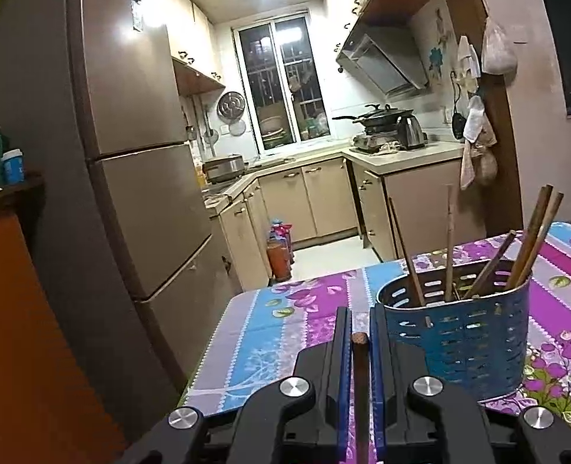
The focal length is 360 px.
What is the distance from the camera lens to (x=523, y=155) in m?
1.31

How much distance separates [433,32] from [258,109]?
6.763ft

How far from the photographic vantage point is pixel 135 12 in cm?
90.9

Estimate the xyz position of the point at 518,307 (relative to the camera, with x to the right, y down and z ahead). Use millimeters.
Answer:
(211, 72, 278)

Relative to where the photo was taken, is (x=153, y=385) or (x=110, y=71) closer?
(x=110, y=71)

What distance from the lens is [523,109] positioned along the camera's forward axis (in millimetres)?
1259

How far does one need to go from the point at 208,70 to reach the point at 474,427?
3.05 metres

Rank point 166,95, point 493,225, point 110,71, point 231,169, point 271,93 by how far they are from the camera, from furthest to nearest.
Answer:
point 271,93
point 231,169
point 493,225
point 166,95
point 110,71

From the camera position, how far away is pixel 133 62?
91.0cm

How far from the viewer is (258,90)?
3429 millimetres

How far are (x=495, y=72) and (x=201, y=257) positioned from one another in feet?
4.38

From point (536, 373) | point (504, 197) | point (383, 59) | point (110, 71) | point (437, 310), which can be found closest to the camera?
point (437, 310)

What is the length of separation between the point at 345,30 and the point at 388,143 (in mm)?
967

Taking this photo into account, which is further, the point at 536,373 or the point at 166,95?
the point at 166,95

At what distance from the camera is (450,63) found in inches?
65.24

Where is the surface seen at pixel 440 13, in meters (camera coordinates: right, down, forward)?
(0.773, -1.180, 1.552)

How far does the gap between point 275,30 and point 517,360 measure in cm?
367.1

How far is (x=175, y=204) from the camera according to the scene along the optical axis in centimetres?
108.5

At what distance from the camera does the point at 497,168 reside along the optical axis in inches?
55.60

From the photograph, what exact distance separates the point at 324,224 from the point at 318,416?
3.16m

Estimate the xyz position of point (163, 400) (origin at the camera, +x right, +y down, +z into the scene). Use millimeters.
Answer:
(-363, 468, 913)

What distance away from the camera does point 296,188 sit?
3.12 m

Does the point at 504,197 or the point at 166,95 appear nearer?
the point at 166,95
